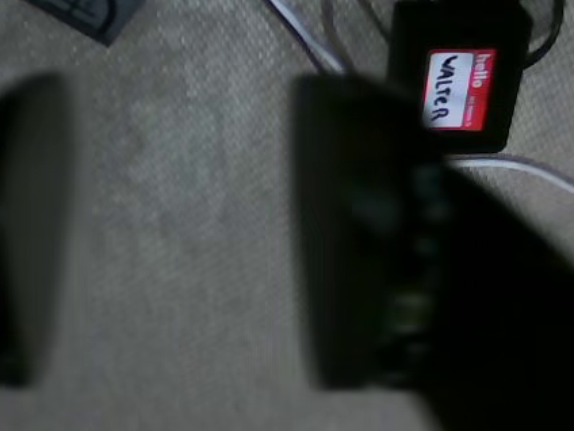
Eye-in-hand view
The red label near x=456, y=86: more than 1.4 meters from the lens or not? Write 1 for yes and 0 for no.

0

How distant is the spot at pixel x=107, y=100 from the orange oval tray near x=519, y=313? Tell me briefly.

I don't see any orange oval tray in this image.

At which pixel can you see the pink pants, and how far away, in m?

I'd need a view that shows the pink pants, and this one doesn't.

